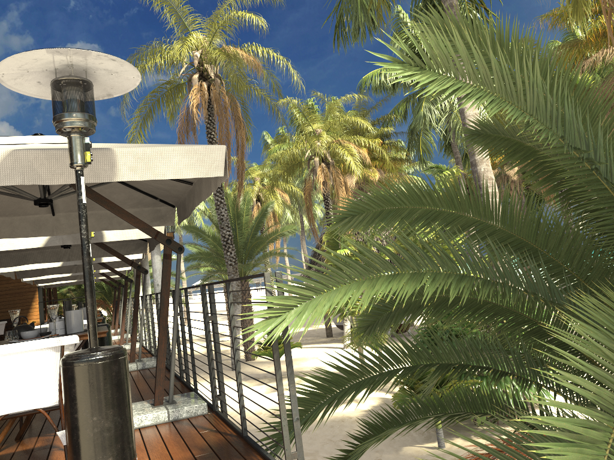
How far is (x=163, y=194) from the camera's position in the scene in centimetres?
522

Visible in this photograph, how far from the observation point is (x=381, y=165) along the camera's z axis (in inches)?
1056

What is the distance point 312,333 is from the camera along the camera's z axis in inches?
1064

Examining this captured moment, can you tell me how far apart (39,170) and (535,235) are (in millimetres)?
3058

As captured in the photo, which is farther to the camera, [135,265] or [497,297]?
[135,265]

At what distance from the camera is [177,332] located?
5.73 m

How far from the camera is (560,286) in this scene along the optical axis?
3000mm

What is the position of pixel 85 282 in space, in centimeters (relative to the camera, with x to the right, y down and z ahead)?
(-110, 31, 265)

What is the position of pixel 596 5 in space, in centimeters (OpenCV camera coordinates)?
(798, -590, 1463)

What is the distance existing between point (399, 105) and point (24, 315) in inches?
790

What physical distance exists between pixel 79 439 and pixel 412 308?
2.65 metres

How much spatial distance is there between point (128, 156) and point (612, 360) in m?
2.76

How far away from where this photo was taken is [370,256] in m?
2.68

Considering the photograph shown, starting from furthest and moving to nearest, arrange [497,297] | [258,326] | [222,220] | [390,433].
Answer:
[222,220] → [497,297] → [390,433] → [258,326]

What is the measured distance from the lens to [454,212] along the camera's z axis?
12.0ft

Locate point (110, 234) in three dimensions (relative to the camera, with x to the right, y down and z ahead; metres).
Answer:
(-2.35, 0.18, 6.35)

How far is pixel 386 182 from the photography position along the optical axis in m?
3.81

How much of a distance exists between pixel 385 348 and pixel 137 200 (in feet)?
10.5

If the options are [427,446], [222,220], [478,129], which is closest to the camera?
[478,129]

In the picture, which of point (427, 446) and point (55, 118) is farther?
point (427, 446)

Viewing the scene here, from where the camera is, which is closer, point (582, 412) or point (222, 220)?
point (582, 412)

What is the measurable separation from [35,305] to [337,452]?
1374 cm

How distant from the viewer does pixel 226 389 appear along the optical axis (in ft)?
47.0
